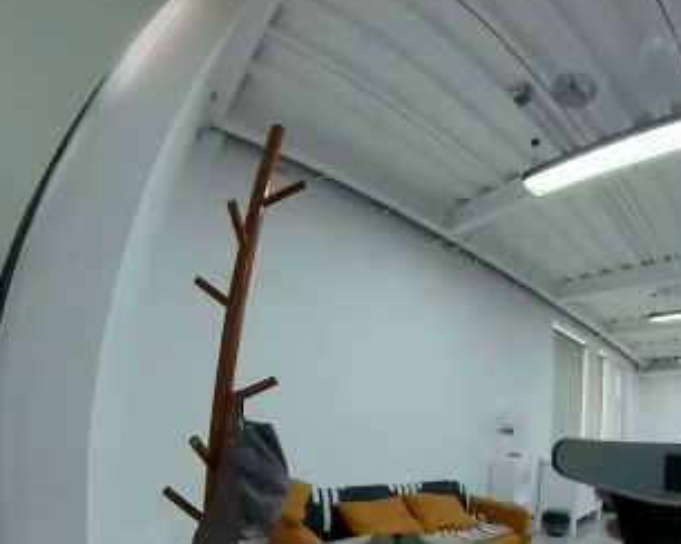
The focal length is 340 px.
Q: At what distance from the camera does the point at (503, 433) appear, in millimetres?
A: 2561 millimetres
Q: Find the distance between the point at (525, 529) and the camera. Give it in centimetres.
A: 161.8 centimetres
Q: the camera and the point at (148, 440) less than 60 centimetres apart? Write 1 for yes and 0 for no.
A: 0
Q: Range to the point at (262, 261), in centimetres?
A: 199.7 centimetres
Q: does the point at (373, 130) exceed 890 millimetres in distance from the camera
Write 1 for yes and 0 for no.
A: 1
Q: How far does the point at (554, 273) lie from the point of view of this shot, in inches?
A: 126.8 inches
